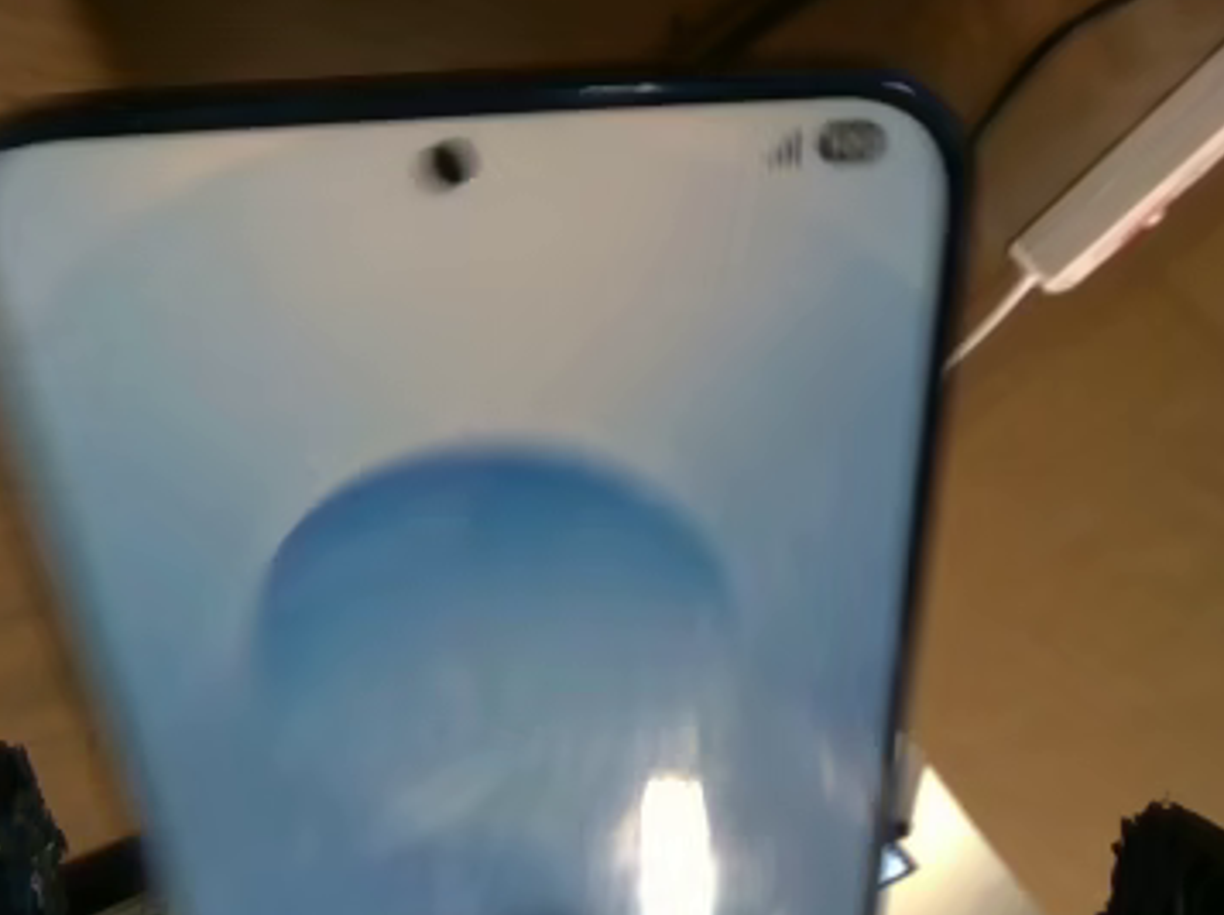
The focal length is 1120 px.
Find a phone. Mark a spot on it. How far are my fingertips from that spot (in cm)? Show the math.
Where the fingertips would meet: pixel (578, 862), depth ~ 9.5 cm
Phone: pixel (454, 358), depth ~ 8.9 cm
Forward = object depth - fingertip depth = 8.9 - 9.5 = -0.6 cm
Right of the fingertips ~ -1.0 cm
Down from the fingertips ~ -4.2 cm
Straight-line distance = sqrt(forward**2 + right**2 + down**2) = sqrt((-0.6)**2 + (-1.0)**2 + (-4.2)**2) = 4.4 cm
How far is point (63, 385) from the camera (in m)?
0.085
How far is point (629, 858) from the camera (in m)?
0.114
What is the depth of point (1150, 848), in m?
0.091
